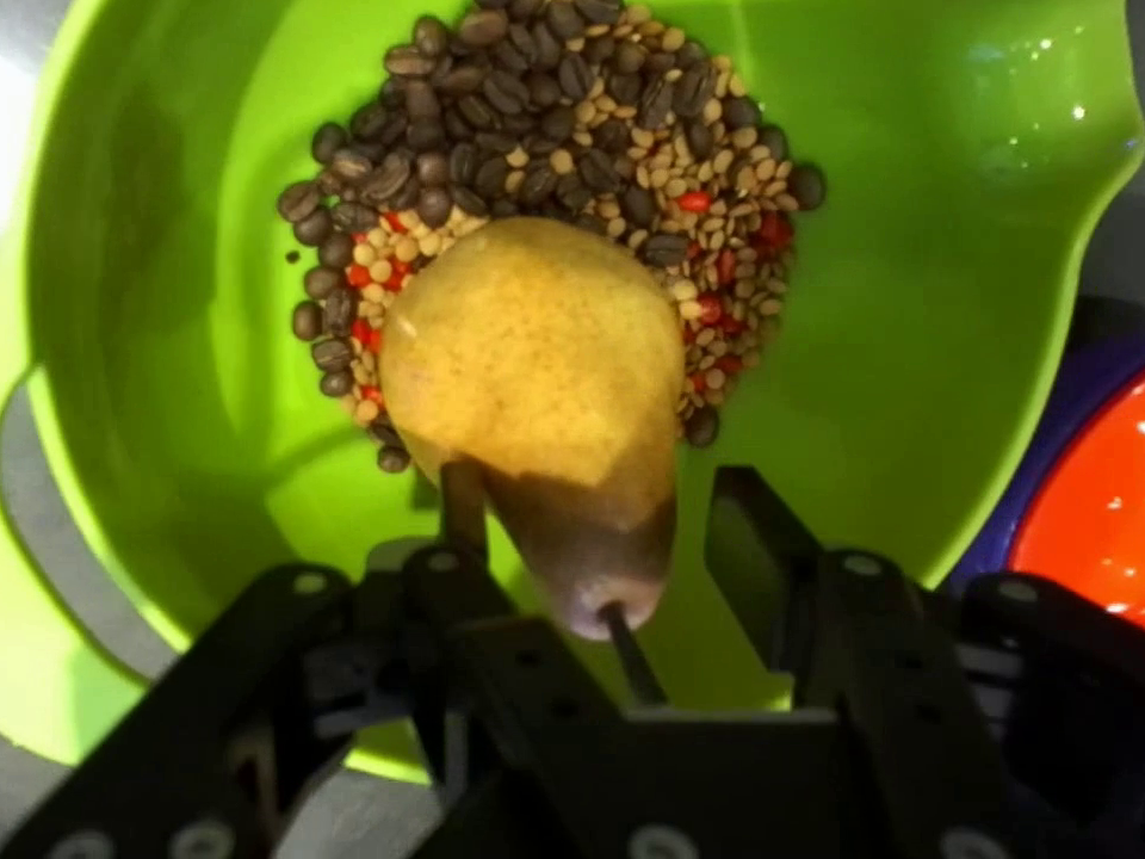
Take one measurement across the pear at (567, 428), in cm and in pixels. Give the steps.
Real size: about 5.9 cm
Edge pixels: (392, 418), (679, 435)
Apparent size = sqrt((679 - 392)^2 + (435 - 418)^2) = 288 px
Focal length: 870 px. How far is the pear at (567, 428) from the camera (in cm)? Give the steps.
Depth = focal length * real size / apparent size = 870 * 5.9 / 288 = 17.8 cm
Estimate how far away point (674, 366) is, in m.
0.182
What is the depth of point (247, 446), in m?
0.211
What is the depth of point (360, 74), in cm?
20.1
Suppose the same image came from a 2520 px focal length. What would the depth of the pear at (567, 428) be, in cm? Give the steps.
Depth = focal length * real size / apparent size = 2520 * 5.9 / 288 = 51.6 cm
